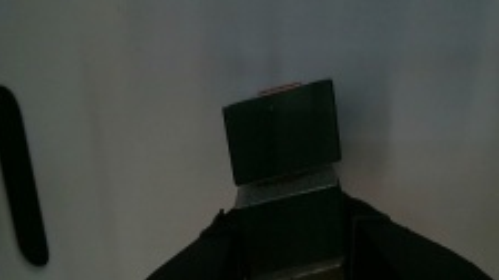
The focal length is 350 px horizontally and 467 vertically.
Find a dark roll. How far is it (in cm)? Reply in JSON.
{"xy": [284, 156], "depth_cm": 10.9}
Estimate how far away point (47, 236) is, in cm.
18.7
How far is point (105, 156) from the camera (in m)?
0.17
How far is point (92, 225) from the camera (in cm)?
18.1
